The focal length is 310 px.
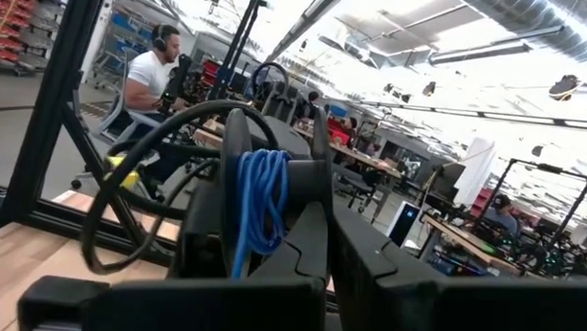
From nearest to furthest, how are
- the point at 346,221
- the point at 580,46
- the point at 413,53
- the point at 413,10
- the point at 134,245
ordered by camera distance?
the point at 346,221 < the point at 134,245 < the point at 580,46 < the point at 413,10 < the point at 413,53

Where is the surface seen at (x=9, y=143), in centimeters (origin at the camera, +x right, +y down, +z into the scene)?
(-238.1, -17.9, 255.1)

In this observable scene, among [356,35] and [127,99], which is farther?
[356,35]

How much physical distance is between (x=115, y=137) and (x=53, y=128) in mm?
1948

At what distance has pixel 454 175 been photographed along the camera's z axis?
3.917 m

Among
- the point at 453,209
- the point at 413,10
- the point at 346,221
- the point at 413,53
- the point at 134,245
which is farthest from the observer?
the point at 413,53

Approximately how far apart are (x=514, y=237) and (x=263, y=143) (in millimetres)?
3765

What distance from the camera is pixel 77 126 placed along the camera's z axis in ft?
1.762

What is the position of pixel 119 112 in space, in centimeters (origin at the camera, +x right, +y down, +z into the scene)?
(-127.9, -38.9, 223.8)

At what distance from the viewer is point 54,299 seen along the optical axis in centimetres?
15.7

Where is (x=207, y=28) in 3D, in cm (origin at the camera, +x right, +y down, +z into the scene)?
(-149.7, -240.1, 533.3)

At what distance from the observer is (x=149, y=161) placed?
2.458m

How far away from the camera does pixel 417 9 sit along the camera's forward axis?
13.306ft

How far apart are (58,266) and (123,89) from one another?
2.056 metres

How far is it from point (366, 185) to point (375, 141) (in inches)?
52.59

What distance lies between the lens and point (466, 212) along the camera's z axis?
137.80 inches

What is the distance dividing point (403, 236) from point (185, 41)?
4.870m

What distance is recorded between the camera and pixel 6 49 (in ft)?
12.172

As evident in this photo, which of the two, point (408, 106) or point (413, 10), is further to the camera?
point (408, 106)

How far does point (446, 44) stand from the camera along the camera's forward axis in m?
4.489

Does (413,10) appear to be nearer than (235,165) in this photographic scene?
No

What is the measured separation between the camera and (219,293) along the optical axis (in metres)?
0.034

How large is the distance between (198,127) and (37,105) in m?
1.650
